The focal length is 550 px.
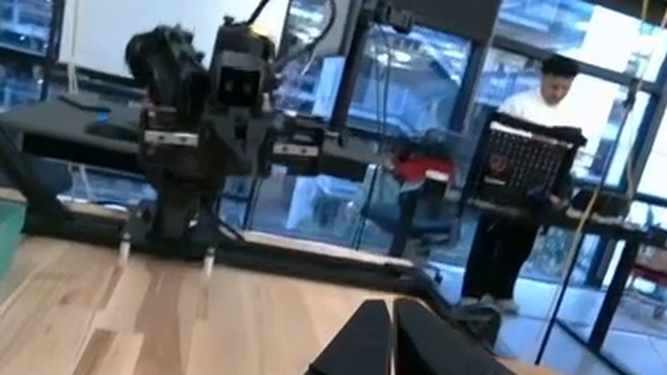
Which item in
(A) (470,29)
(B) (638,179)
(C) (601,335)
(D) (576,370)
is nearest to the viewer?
(D) (576,370)

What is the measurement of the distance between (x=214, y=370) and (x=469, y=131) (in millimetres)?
3663

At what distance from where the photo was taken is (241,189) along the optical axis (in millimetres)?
3726

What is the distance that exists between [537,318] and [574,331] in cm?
23.7

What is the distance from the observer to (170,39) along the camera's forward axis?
31.24 inches

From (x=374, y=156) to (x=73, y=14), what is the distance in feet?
8.819

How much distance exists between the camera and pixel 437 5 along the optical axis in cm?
371.5

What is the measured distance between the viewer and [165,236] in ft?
2.383

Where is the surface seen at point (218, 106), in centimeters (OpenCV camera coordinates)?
(-11.5, -8.1, 55.9)

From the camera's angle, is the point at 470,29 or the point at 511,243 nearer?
the point at 511,243

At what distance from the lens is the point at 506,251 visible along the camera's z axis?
3356 millimetres

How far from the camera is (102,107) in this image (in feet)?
4.624

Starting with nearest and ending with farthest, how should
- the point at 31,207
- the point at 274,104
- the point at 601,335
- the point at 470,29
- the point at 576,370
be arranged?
the point at 274,104, the point at 31,207, the point at 576,370, the point at 601,335, the point at 470,29

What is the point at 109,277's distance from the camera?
62.2 cm

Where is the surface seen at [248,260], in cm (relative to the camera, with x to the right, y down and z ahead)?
(-11.7, 10.1, 75.6)

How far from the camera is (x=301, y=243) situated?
0.904 meters

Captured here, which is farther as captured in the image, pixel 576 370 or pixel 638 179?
pixel 638 179

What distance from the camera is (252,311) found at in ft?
2.052

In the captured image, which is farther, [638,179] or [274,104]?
[638,179]

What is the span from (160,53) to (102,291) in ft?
1.201

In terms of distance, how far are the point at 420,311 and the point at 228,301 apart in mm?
568

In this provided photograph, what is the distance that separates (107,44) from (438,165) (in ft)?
6.670

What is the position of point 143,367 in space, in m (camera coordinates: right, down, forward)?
(-0.162, 0.154, 0.461)
